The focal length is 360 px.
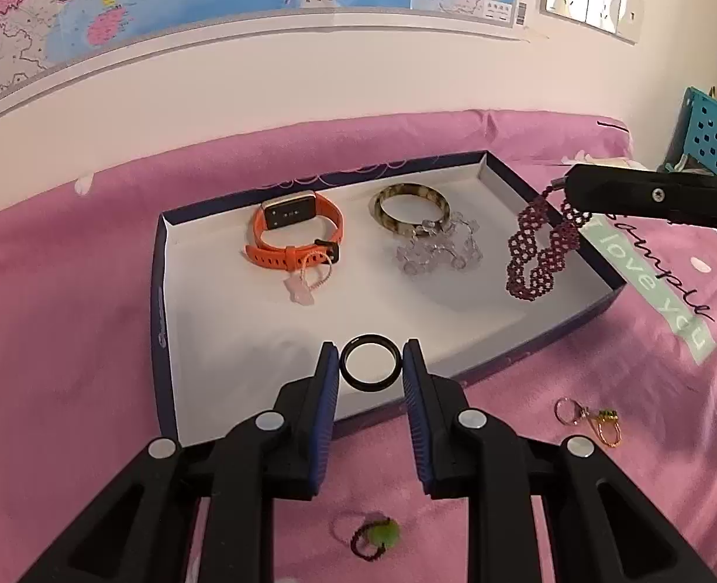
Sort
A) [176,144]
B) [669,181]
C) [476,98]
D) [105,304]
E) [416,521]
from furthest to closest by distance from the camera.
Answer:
1. [476,98]
2. [176,144]
3. [105,304]
4. [416,521]
5. [669,181]

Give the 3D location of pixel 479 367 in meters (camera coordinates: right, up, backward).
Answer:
(0.061, -0.039, -0.171)

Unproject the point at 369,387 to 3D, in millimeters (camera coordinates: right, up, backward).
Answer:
(4, -35, -127)

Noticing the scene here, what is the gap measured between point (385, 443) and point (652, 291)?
26.6 centimetres

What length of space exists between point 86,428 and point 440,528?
0.662 feet

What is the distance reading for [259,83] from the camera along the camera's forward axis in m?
0.274

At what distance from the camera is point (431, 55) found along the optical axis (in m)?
0.305

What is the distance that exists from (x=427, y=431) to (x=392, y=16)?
1.119 feet

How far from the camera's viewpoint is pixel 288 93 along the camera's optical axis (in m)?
0.291

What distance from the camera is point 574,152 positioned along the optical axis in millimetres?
438

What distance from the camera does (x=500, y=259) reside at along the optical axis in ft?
0.849

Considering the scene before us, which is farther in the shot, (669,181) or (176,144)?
(176,144)

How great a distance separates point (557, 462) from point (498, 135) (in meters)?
0.400

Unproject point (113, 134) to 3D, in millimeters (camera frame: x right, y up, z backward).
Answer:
(-227, 137, -250)

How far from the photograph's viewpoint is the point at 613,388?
0.610ft

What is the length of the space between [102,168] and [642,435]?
1.591ft

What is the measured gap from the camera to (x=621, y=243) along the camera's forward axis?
0.280 meters

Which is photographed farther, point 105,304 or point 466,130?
point 466,130

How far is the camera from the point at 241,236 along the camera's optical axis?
26.2 centimetres

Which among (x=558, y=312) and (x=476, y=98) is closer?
(x=558, y=312)

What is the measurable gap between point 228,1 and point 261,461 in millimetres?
315

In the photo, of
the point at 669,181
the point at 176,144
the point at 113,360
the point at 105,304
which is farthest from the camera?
the point at 176,144

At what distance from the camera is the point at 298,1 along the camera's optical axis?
228mm
